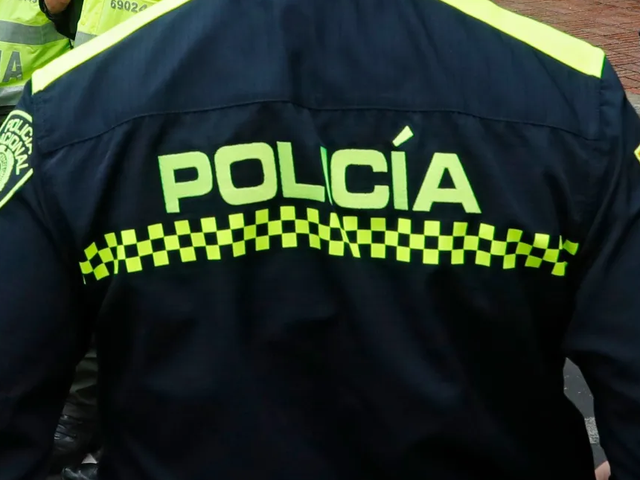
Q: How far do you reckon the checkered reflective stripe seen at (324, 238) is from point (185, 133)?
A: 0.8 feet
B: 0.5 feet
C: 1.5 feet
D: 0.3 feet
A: B: 0.5 feet
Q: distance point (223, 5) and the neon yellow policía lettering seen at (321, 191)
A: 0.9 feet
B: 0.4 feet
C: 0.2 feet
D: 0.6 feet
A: D: 0.6 feet
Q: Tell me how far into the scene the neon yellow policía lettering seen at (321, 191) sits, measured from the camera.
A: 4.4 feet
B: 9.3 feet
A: A: 4.4 feet
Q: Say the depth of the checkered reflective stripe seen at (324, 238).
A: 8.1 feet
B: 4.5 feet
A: B: 4.5 feet
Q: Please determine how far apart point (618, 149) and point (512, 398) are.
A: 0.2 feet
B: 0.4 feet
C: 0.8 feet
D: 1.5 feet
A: C: 0.8 feet
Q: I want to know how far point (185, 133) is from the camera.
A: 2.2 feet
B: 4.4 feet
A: B: 4.4 feet
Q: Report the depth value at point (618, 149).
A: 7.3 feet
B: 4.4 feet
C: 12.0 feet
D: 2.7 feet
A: B: 4.4 feet
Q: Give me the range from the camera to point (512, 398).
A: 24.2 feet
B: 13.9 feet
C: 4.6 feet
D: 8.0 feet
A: C: 4.6 feet
